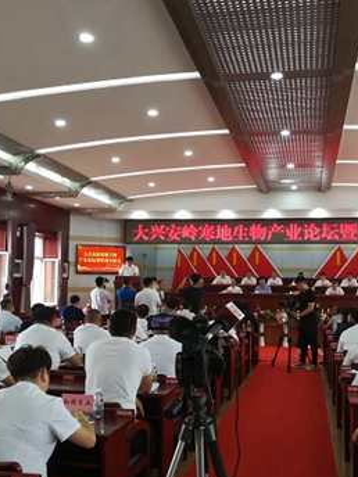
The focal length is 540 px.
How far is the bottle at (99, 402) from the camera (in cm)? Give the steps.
Opposite edges: (98, 388), (98, 419)
Real size ≈ 17.7 cm
Apparent size = 419 - 388 = 31 px
Depth = focal length × real size / apparent size = 540 × 17.7 / 31 = 308.3 cm
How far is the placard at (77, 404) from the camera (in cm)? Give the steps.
Opposite edges: (61, 397), (93, 399)
Real size ≈ 18.3 cm
Apparent size = √((93 - 61)² + (399 - 397)²) = 32 px
Depth = focal length × real size / apparent size = 540 × 18.3 / 32 = 308.8 cm
